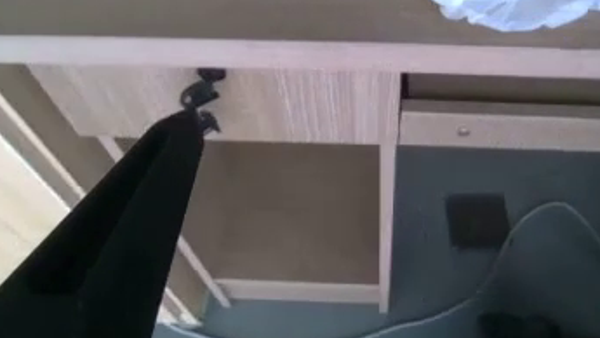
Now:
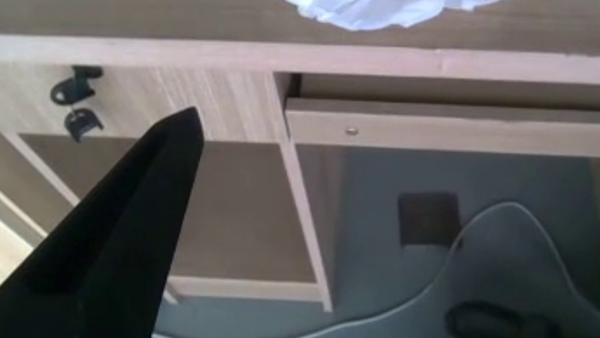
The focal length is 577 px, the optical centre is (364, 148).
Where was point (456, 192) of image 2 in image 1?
[503, 193]
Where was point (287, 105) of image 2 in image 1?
[403, 106]
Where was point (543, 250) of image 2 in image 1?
[594, 249]
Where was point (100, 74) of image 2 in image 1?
[222, 76]
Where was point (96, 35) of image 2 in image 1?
[237, 38]
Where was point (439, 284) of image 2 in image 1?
[492, 285]
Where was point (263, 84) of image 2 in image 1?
[388, 86]
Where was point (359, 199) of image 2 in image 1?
[407, 200]
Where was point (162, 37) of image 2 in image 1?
[305, 39]
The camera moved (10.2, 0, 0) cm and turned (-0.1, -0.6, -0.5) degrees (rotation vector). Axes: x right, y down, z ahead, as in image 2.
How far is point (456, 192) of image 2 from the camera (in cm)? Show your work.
Match in image 1: (503, 193)
Lens distortion: small
With the camera's turn undone = (503, 193) rotated by (0.1, 0.6, 0.5) degrees = (509, 193)
Shift in x = 509 - 456 = 53 px
Pixels from centre = 509 - 364 = 145 px
Depth = (focal length · move right - pixels from centre · move ahead) / shift = (577 · 10.2 - 145 · 0) / 53 = (5885.4 - 0) / 53 = 5885.4 / 53 = 111.0 cm
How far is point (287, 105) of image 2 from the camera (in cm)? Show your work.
Match in image 1: (403, 106)
Lens distortion: small
With the camera's turn undone = (403, 106) rotated by (0.1, 0.6, 0.5) degrees = (409, 105)
Shift in x = 409 - 287 = 122 px
Pixels from centre = 409 - 364 = 45 px
Depth = (focal length · move right - pixels from centre · move ahead) / shift = (577 · 10.2 - 45 · 0) / 122 = (5885.4 - 0) / 122 = 5885.4 / 122 = 48.2 cm
